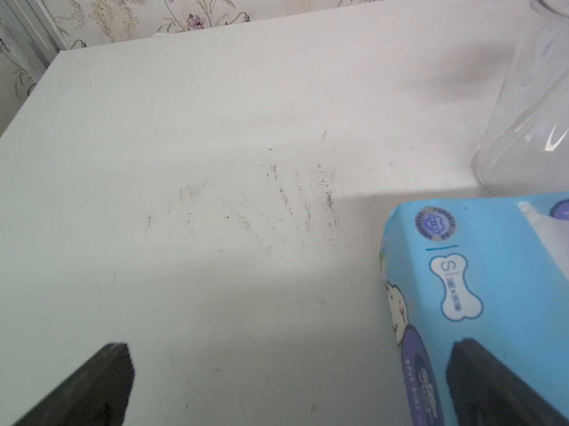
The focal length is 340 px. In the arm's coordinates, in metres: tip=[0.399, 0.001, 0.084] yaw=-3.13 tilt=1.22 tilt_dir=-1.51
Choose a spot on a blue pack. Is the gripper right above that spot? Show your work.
Blue pack: pixel (478, 283)
Spot straight below the gripper: (314, 410)
Offset right in the picture ≈ 0.063 m
Offset up in the picture ≈ 0.022 m
Picture right, in the arm's axes = (cos(yaw), sin(yaw)) = (cos(-3.13), sin(-3.13)) = (-1.000, -0.012)
Picture up, in the arm's axes = (-sin(yaw), cos(yaw)) = (0.012, -1.000)
Move = offset right * picture right + offset up * picture up = 0.063 * (-1.000, -0.012) + 0.022 * (0.012, -1.000) = (-0.063, -0.023) m
New position = tip + move = (0.399, 0.001) + (-0.063, -0.023) = (0.336, -0.022) m
Length of the move = sqrt((-0.063)^2 + (-0.023)^2) = 0.067 m
Lined up (within 0.02 m)? 0.067 >= 0.02, so no
